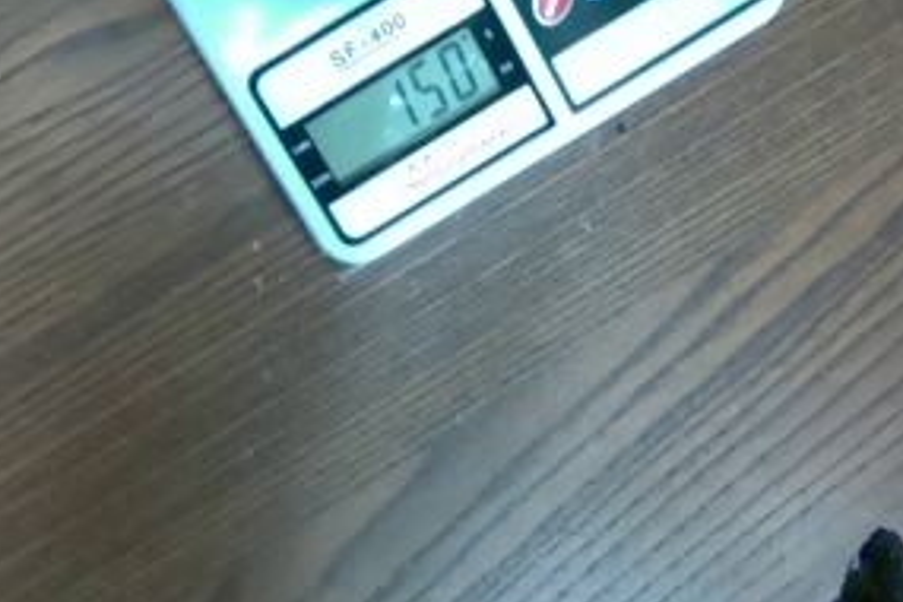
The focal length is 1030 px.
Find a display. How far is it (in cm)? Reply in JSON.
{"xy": [413, 102], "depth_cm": 28.6}
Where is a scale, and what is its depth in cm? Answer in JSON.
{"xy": [441, 23], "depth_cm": 28.0}
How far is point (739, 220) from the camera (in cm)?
31.2
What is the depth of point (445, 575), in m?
0.318
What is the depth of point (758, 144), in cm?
31.0
